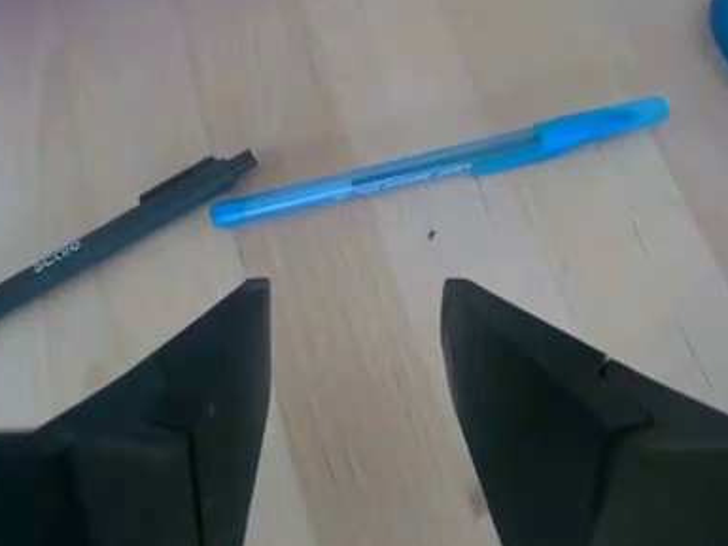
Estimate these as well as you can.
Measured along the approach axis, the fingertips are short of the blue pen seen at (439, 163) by 100 millimetres.
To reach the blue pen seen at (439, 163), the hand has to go right.
